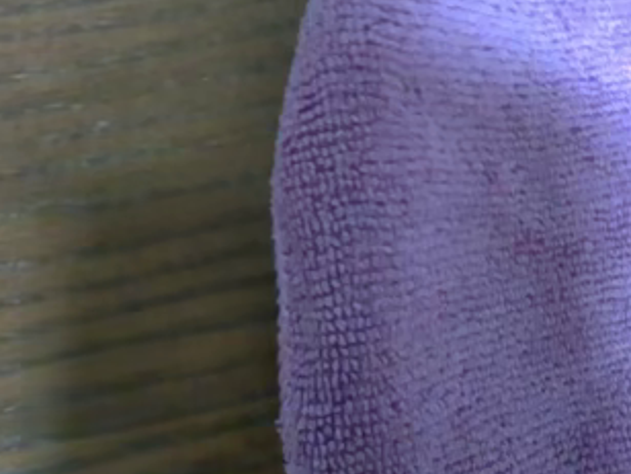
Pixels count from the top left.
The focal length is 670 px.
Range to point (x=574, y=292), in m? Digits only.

0.107

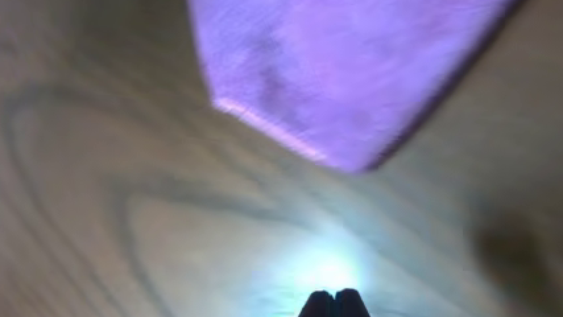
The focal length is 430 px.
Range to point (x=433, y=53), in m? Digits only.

0.131

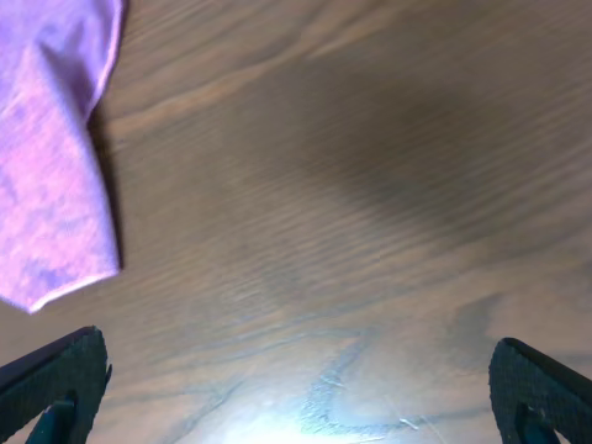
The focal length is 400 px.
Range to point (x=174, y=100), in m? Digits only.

0.288

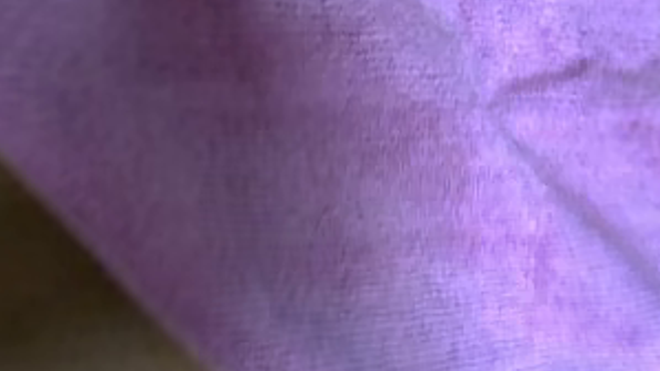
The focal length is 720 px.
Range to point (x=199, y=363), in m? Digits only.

0.150

